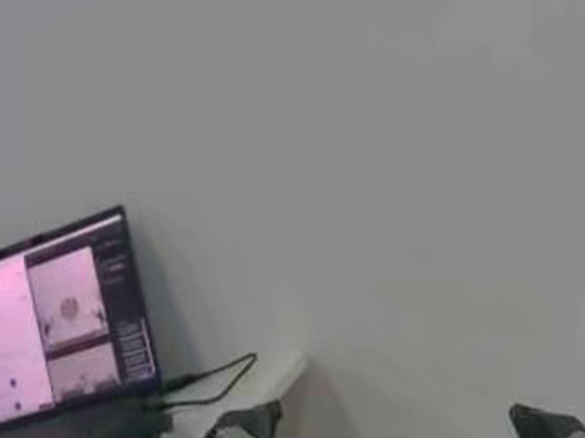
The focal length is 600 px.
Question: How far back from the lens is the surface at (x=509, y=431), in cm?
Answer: 67.8 cm.

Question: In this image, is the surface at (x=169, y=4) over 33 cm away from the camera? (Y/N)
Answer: Y.

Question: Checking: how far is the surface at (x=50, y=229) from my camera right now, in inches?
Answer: 35.3 in.

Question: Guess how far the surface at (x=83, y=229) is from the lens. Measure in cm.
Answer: 84.1 cm.

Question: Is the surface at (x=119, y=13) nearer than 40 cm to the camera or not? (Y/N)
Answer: N.

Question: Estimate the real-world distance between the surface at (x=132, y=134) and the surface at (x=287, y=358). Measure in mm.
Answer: 356 mm.

